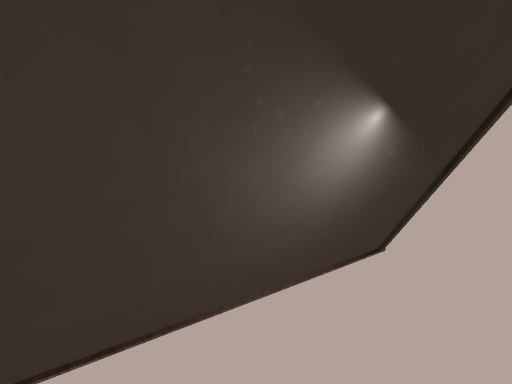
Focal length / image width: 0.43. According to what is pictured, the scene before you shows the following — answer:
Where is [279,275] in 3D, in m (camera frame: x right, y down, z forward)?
(0.212, 0.753, 2.082)

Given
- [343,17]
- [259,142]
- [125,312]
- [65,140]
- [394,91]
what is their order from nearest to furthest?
[65,140] < [343,17] < [259,142] < [394,91] < [125,312]

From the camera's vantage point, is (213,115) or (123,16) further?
(213,115)

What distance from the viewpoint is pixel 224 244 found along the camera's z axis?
1.394 meters

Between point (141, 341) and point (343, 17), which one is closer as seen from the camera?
point (343, 17)

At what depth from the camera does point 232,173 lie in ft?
3.373

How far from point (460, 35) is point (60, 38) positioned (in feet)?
4.713

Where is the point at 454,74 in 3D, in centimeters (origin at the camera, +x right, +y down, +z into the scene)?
(98.0, -58.0, 114.0)

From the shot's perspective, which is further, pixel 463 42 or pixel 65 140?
pixel 463 42

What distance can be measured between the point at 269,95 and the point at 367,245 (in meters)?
2.181

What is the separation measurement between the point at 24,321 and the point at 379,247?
117.23 inches

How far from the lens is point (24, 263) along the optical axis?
932 mm

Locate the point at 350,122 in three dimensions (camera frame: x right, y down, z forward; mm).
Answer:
(447, -329, 1092)

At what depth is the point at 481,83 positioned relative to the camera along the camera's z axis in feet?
4.181

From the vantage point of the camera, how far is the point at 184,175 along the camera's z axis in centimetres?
93.7

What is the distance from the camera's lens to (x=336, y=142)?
115.1 cm

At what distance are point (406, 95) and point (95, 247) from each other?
1.601 metres

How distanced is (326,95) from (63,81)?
0.857 metres

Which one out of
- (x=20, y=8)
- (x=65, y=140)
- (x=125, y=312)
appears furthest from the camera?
(x=125, y=312)

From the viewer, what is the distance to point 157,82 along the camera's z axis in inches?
26.56

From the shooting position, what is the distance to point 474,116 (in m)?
1.486

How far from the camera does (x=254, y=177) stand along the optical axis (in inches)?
43.26

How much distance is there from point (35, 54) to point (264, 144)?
71.9 centimetres
